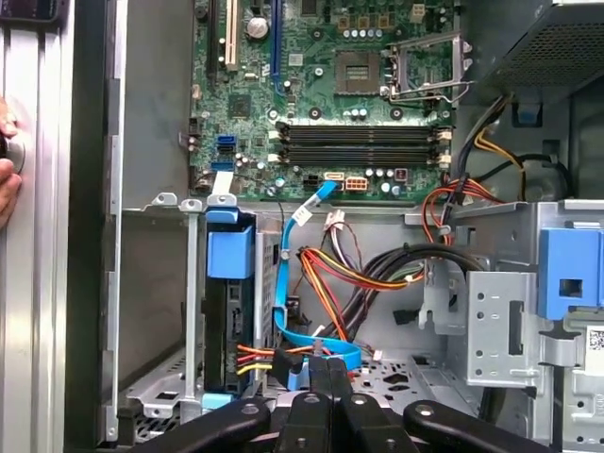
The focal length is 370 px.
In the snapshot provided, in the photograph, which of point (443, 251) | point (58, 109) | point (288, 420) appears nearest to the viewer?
point (288, 420)

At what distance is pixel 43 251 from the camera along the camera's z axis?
39.3 cm

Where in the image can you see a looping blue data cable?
(284, 284)

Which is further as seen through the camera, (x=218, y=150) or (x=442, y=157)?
(x=218, y=150)

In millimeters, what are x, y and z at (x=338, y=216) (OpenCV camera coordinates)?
(34, -14, 348)

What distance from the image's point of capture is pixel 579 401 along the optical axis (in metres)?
0.192

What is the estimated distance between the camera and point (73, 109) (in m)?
0.204

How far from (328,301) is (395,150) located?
150mm

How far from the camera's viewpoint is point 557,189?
1.098 feet

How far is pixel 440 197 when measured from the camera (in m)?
0.338

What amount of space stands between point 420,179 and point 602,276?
0.179 m

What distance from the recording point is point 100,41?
0.665ft

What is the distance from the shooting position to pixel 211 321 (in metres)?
0.218

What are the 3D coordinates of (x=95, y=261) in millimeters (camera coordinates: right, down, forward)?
(-113, 17, 203)

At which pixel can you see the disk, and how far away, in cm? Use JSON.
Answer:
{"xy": [227, 330], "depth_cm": 21.8}

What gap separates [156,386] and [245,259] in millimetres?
105

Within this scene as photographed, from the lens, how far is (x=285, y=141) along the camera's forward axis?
0.344 m

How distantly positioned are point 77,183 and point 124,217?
0.098 feet

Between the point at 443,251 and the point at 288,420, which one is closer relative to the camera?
the point at 288,420
